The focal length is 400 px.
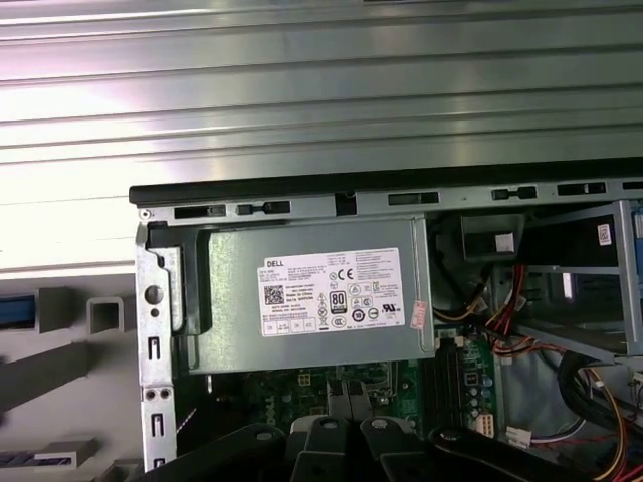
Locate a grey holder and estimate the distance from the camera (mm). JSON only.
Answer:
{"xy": [101, 314], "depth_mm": 335}

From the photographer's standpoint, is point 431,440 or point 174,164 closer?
point 431,440

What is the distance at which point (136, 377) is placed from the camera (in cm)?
36.2

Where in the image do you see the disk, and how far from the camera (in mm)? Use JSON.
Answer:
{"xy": [15, 312], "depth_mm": 308}

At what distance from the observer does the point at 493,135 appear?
38.6cm

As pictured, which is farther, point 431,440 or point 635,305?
point 635,305

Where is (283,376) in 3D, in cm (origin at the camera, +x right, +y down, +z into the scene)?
(-3.3, 11.4, 34.9)

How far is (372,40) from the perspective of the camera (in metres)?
0.39

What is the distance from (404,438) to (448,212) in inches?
5.45

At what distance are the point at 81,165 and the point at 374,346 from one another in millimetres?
331

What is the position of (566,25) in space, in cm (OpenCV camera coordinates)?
(24.4, -22.0, 39.2)

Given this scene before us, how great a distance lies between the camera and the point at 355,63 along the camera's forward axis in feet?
1.26

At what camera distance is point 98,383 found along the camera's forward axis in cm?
36.1

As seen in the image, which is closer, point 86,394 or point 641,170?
point 641,170

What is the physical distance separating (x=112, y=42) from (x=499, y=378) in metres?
0.49

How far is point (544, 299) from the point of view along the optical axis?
0.36 m

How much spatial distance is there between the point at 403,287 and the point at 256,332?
0.08m

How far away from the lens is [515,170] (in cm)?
21.0

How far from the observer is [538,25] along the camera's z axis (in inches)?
15.39
